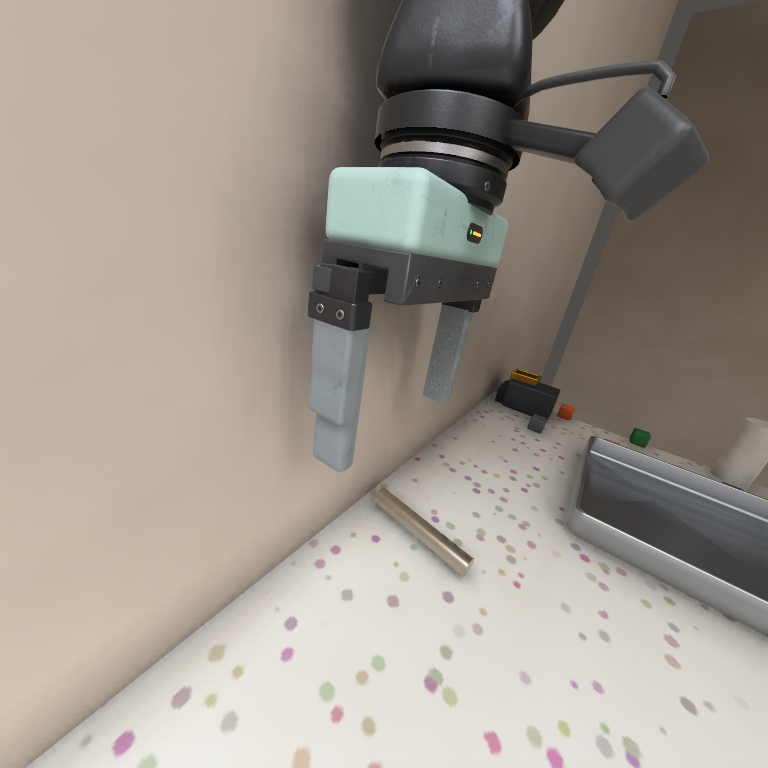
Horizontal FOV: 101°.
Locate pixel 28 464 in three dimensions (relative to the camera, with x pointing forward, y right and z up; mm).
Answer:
(104, -117, -26)

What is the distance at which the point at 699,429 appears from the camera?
2.094m

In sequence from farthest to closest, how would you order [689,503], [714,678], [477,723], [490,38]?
[689,503] → [714,678] → [477,723] → [490,38]

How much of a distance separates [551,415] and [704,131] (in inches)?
96.14

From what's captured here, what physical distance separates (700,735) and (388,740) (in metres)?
0.181

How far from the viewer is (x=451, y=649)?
20.2 cm

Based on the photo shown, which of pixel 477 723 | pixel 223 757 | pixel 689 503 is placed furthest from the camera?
pixel 689 503

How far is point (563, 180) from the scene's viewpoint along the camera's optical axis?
20.35 inches

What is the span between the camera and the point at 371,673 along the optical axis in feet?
0.606

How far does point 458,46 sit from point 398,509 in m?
0.293

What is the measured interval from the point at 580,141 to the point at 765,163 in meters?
2.755

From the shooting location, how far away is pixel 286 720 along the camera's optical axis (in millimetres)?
162

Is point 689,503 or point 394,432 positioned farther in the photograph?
point 689,503

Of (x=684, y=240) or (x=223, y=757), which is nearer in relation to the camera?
(x=223, y=757)

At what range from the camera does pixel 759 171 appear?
170.7cm

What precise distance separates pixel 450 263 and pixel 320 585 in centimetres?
23.0

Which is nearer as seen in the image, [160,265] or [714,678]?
[160,265]

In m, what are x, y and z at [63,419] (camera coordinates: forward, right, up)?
(0.107, -0.109, -0.012)

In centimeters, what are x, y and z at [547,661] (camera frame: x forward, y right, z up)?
(20.4, 10.6, -17.9)

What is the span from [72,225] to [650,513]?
50.3cm

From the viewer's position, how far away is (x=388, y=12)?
0.154 meters

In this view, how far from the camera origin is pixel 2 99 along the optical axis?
0.253 feet

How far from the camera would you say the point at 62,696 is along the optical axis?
0.456 ft
